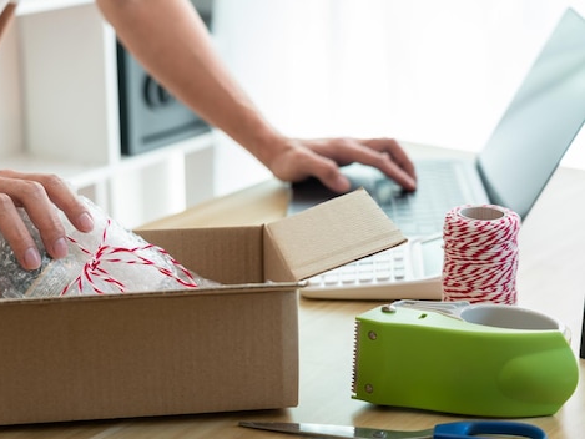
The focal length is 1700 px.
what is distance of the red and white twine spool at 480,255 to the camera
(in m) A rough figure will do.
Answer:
1.3
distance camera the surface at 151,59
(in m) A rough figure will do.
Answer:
1.9
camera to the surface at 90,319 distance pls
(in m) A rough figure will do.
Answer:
1.2
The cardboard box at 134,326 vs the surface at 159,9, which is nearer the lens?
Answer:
cardboard box at 134,326
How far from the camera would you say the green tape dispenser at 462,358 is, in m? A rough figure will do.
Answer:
1.2
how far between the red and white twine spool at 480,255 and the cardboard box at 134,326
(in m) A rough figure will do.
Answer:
0.3
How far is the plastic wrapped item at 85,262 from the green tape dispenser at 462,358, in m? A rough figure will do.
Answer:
0.3
